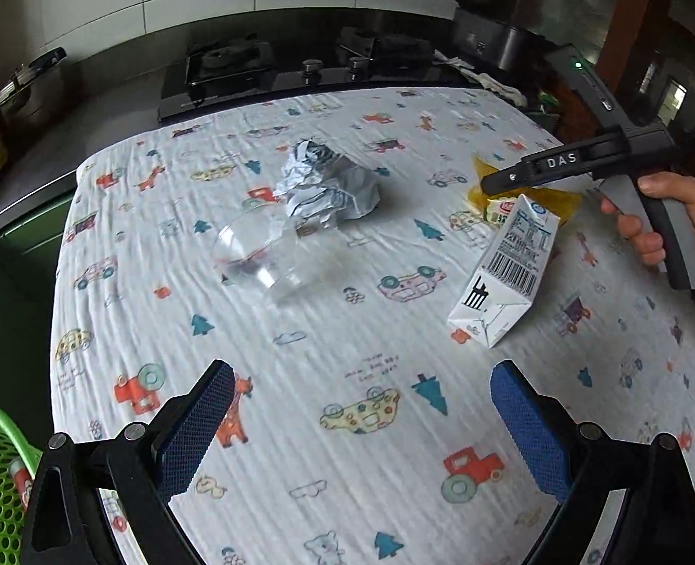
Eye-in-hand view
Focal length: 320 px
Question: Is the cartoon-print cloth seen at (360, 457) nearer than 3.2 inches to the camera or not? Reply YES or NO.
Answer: NO

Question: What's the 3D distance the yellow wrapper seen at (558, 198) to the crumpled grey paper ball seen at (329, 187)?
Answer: 8.0 inches

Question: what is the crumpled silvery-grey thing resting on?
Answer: the patterned white cloth

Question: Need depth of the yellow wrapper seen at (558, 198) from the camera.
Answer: 9.3 inches

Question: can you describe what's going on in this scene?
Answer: a white cloth printed with little cars, trees and animals covers a surface in a kitchen, with a few bits of packaging lying on it, like a carton, a clear plastic item and something crumpled. a hand on the right holds a black and grey gripper tool, and there's a gas stove at the back. two blue-padded gripper fingers show at the bottom.

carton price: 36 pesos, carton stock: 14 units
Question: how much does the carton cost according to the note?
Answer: 36 pesos

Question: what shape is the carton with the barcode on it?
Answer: a rectangular box

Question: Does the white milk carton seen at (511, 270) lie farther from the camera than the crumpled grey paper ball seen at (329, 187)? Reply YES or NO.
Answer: NO

